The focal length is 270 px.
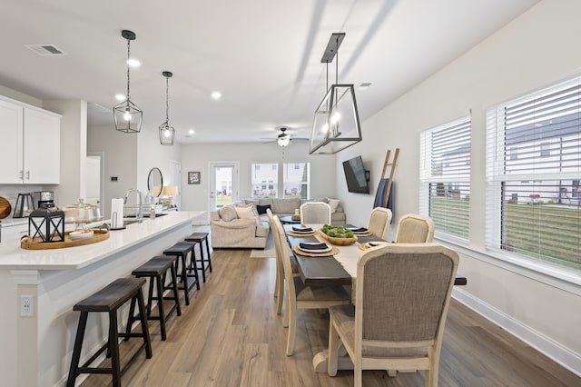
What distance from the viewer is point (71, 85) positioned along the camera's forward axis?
3938mm

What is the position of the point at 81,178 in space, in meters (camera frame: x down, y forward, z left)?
(-0.25, 4.62, 3.54)

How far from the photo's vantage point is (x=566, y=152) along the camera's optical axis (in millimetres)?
2018

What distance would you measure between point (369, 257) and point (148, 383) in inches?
66.2

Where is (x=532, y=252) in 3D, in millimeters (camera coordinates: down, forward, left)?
(494, 2311, -2043)

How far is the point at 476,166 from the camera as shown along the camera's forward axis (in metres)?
2.85

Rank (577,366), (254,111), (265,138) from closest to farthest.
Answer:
(577,366) → (254,111) → (265,138)

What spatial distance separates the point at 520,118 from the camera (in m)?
2.39

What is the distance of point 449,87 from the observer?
3.21 m

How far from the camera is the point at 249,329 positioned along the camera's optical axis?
2480 millimetres

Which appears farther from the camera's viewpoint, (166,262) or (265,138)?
(265,138)

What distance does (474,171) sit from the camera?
9.44 feet

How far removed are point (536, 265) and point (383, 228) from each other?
1.34 meters

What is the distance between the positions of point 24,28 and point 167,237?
7.90 ft

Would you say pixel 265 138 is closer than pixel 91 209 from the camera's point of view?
No

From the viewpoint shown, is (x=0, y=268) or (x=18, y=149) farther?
(x=18, y=149)

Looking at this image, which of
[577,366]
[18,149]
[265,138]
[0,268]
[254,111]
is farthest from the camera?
[265,138]

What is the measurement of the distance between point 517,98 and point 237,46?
8.68 feet

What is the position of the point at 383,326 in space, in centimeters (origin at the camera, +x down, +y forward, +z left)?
(66, 137, -46)

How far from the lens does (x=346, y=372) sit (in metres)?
1.91

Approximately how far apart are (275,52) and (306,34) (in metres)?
0.46

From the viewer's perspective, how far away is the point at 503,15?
7.57ft

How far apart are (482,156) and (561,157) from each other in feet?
2.39
